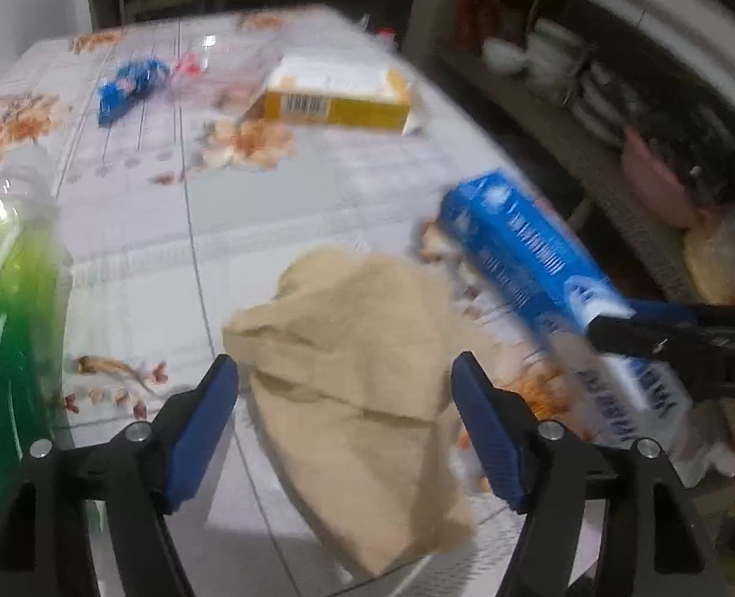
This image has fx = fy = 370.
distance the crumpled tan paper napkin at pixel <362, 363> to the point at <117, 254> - 15 centimetres
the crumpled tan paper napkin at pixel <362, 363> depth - 13 centimetres
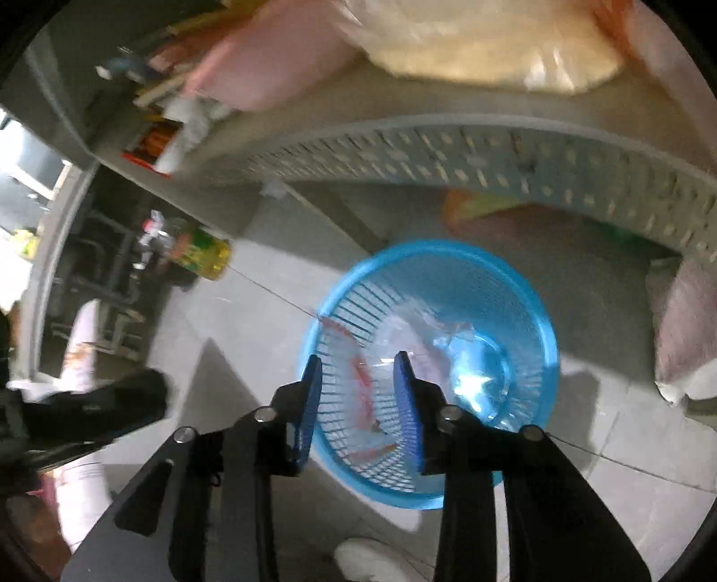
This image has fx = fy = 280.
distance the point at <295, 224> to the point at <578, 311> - 71 centimetres
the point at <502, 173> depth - 11 centimetres
